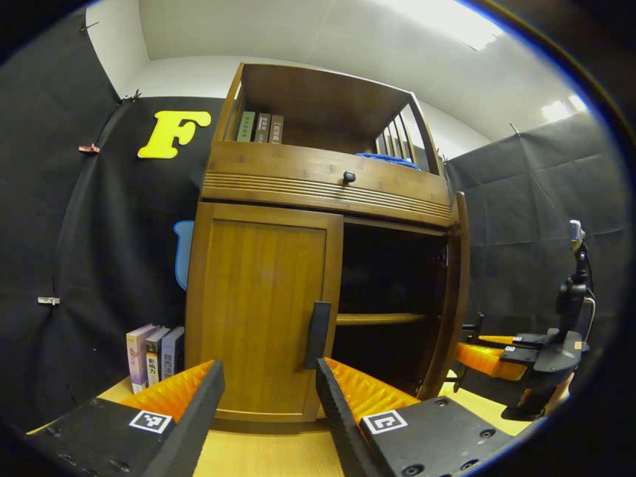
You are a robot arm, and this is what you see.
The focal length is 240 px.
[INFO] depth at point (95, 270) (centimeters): 58.1
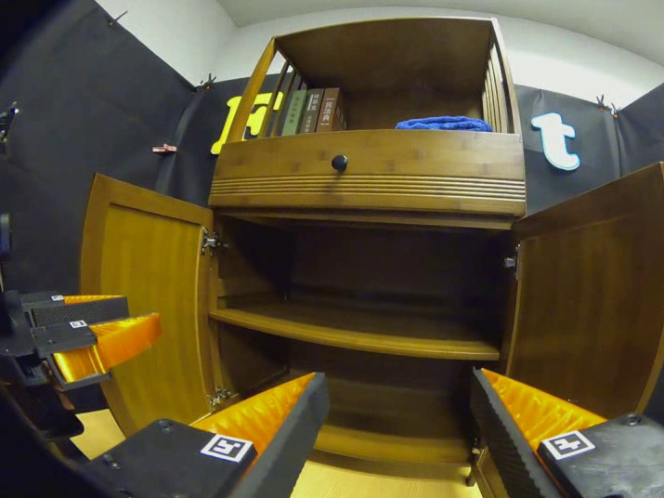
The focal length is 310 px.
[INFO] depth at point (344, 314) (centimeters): 67.7
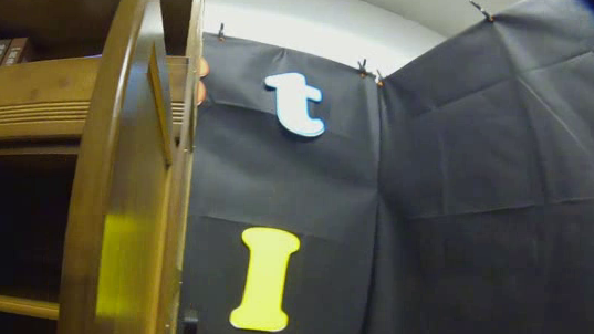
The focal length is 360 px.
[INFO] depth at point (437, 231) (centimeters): 91.5
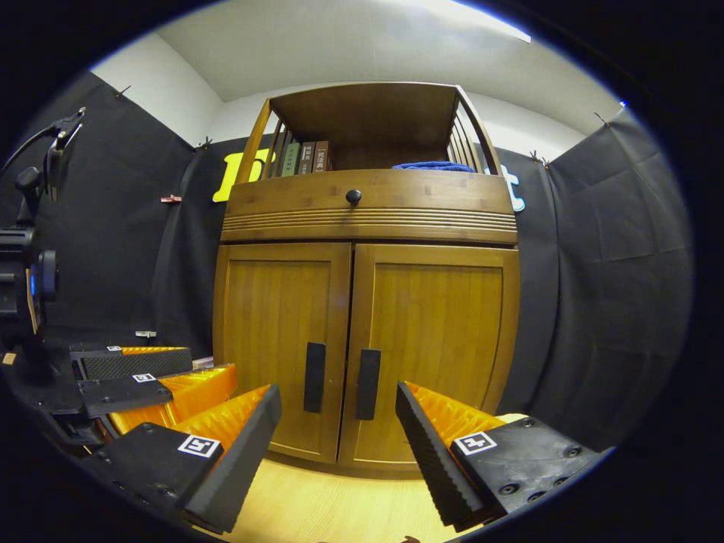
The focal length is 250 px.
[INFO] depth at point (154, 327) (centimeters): 72.5
